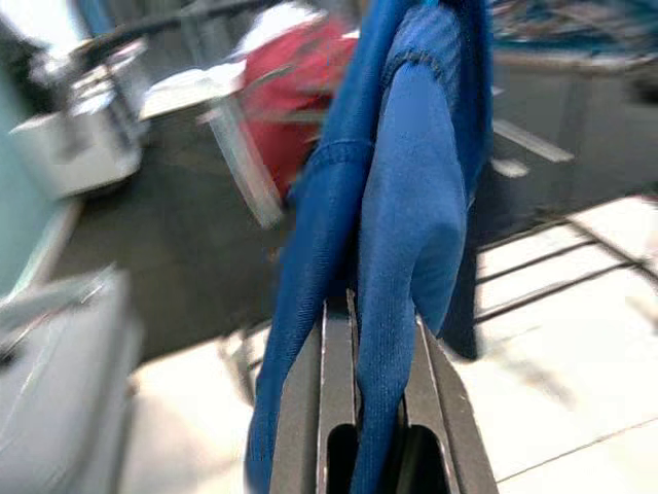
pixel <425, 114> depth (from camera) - 9.5 centimeters
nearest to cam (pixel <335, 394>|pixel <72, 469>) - pixel <335, 394>
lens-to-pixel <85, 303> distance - 85.7 centimeters
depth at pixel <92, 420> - 67.1 centimeters
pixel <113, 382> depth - 74.7 centimeters
